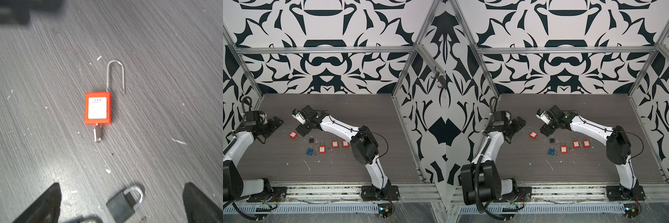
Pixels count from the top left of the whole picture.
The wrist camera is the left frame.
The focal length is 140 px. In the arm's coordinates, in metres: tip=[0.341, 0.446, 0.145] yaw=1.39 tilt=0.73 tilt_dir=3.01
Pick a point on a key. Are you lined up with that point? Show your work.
Key: pixel (98, 133)
Where the gripper would land if it went straight down: (126, 166)
Offset right in the picture ≈ -0.045 m
Offset up in the picture ≈ 0.046 m
Picture right, in the arm's axes = (cos(yaw), sin(yaw)) = (cos(1.39), sin(1.39)) = (0.180, 0.984)
Picture up, in the arm's axes = (-sin(yaw), cos(yaw)) = (-0.984, 0.180)
Move = offset right × picture right + offset up × picture up = -0.045 × (0.180, 0.984) + 0.046 × (-0.984, 0.180) = (-0.053, -0.036) m
New position = tip + move = (0.341, 0.446) + (-0.053, -0.036) = (0.288, 0.410) m
Distance to move = √((-0.053)² + (-0.036)²) = 0.064 m
Lined up (within 0.02 m)? 0.064 ≥ 0.02, so no
